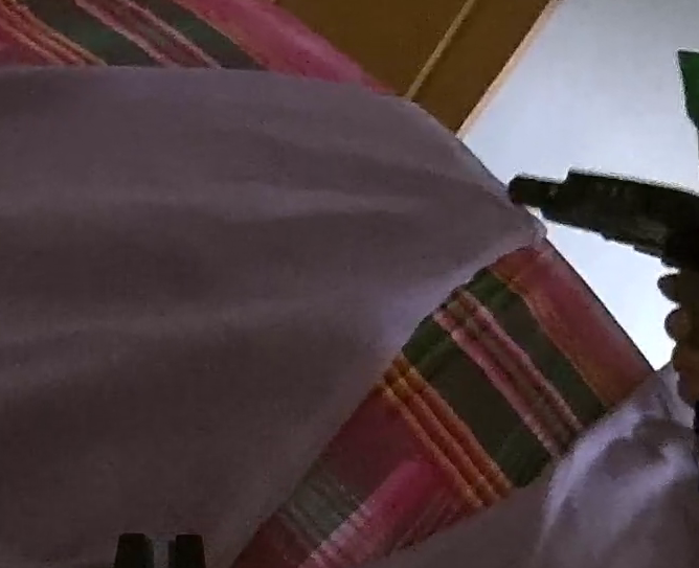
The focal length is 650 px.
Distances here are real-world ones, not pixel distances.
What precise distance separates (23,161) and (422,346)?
0.160 m

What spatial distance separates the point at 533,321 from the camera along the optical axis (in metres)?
0.323

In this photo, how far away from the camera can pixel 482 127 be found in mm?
1601

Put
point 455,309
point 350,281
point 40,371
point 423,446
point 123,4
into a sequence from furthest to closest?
point 123,4 → point 455,309 → point 350,281 → point 423,446 → point 40,371

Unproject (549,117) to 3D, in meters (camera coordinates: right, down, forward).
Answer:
(0.499, -0.404, 1.485)

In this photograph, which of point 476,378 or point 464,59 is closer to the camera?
point 476,378

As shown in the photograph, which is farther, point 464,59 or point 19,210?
point 464,59

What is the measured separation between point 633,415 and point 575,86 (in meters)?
1.294

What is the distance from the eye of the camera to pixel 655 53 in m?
1.274

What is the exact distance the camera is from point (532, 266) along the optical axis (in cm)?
37.2

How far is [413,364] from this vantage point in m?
0.239

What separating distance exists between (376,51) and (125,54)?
4.164 ft

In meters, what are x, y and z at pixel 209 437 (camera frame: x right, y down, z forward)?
(-0.035, 0.039, 0.156)

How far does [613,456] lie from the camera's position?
27.5 centimetres

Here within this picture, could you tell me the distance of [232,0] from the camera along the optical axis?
0.445 m

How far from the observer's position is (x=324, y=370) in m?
0.199

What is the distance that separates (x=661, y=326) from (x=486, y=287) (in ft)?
4.258

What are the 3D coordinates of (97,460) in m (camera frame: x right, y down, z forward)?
(-0.056, 0.040, 0.133)

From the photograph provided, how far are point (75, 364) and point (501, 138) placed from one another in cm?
155.5

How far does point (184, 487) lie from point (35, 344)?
51mm

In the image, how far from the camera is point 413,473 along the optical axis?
0.199 metres

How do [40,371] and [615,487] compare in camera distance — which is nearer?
[40,371]

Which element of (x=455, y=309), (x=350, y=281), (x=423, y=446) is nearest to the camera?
(x=423, y=446)
